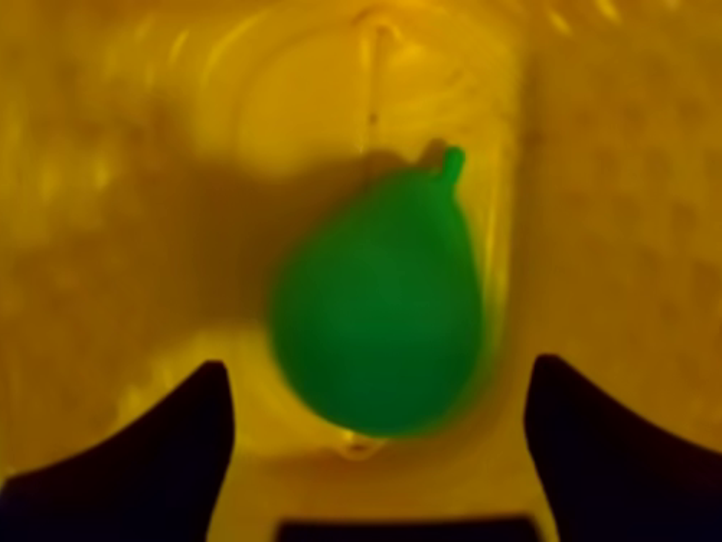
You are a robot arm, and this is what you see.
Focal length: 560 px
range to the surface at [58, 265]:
4.9 inches.
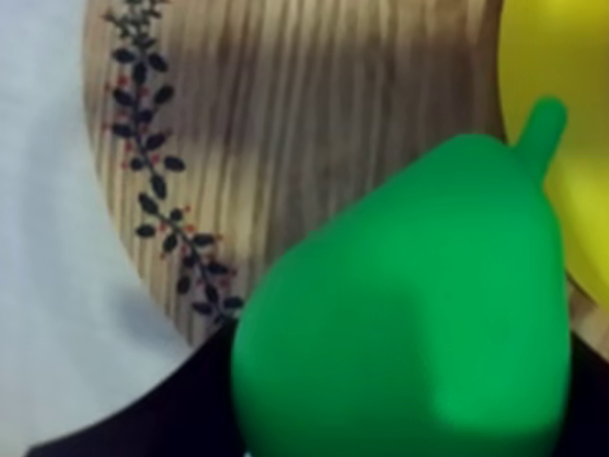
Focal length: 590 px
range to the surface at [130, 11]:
7.1 inches.
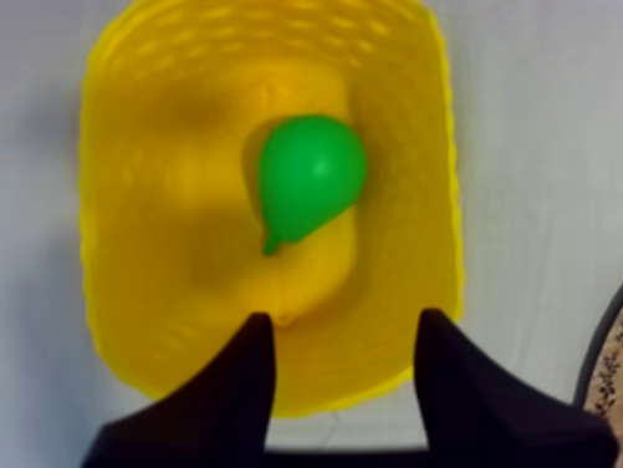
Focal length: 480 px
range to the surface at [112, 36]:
8.8 inches.
